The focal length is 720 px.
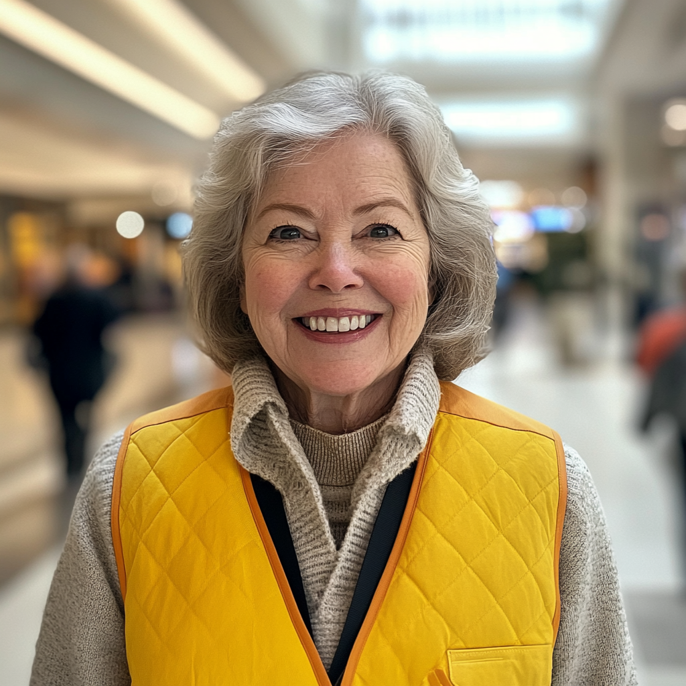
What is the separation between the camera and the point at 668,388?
390cm

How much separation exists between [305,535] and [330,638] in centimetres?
15

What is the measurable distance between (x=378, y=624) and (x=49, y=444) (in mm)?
4863

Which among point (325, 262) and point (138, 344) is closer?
point (325, 262)

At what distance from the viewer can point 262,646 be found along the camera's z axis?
1.01 metres

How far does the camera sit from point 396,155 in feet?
3.54

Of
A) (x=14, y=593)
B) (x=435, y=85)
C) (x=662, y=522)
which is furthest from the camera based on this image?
(x=435, y=85)

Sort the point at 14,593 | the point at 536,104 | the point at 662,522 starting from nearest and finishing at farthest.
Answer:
the point at 14,593
the point at 662,522
the point at 536,104

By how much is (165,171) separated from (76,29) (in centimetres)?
275

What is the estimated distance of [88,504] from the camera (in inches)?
45.5

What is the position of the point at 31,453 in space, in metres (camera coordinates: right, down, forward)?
(-2.26, 0.81, 5.21)

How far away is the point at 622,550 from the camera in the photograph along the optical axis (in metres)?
4.39

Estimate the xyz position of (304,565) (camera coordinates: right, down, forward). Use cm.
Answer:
(-6, 34, 109)

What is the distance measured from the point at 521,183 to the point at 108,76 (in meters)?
17.8

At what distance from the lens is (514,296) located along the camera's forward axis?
56.4 ft

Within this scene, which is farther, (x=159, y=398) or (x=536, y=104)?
(x=536, y=104)

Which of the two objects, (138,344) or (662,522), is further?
(138,344)

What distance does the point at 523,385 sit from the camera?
9.73 m

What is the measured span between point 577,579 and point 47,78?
186 inches

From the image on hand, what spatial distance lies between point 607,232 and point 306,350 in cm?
1277

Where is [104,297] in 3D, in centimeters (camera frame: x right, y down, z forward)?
(-162, -31, 486)

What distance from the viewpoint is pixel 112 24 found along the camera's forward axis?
4.88 metres

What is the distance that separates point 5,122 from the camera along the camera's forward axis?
449 cm
